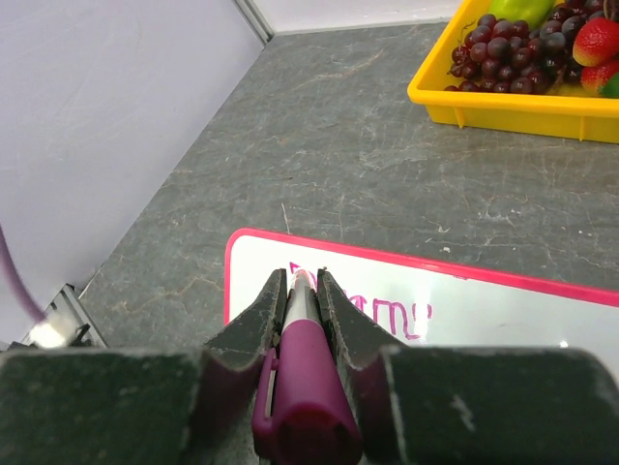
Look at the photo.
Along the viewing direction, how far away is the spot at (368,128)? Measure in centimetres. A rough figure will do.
Around 55 centimetres
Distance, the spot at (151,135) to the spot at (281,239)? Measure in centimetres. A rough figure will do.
Around 66 centimetres
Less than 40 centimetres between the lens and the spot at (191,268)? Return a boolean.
False
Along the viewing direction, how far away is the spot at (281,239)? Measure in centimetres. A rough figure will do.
Around 28 centimetres
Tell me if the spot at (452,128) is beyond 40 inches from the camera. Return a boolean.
False
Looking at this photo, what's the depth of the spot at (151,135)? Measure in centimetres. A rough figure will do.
Around 81 centimetres
